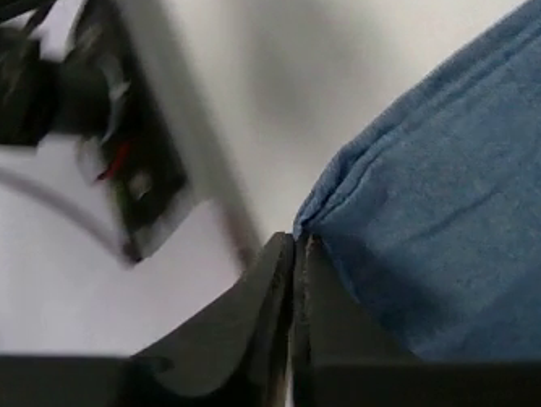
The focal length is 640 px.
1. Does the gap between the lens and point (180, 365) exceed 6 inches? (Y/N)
N.
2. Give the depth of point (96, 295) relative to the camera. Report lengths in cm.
Close to 56.6 centimetres.
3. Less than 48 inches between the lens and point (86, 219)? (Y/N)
Y.
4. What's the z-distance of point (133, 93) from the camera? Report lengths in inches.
18.7 inches.
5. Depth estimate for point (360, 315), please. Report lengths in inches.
I'd estimate 3.7 inches.
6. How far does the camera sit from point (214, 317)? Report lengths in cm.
It's roughly 9.5 centimetres from the lens.
